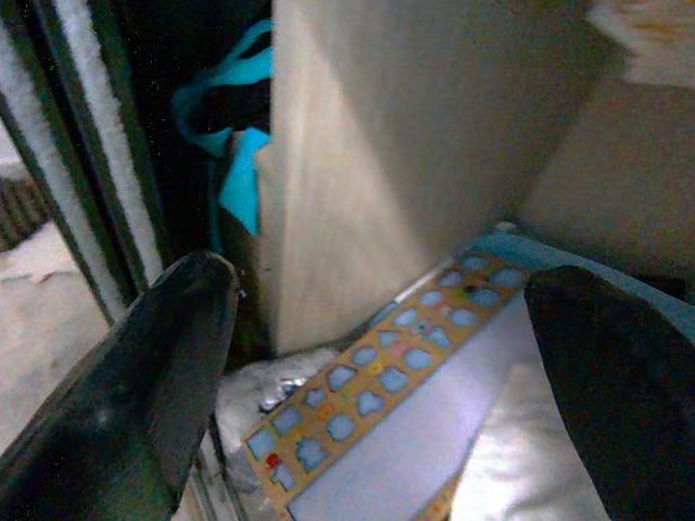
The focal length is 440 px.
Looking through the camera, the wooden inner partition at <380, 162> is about thirty-six centimetres away.
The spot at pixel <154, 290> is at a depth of eight centimetres.
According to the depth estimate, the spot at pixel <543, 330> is nine centimetres from the camera.
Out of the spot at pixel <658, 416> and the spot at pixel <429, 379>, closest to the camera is the spot at pixel <658, 416>.
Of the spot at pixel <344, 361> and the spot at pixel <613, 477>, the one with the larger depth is the spot at pixel <344, 361>.
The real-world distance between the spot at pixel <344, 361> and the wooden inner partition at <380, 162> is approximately twenty-five centimetres.
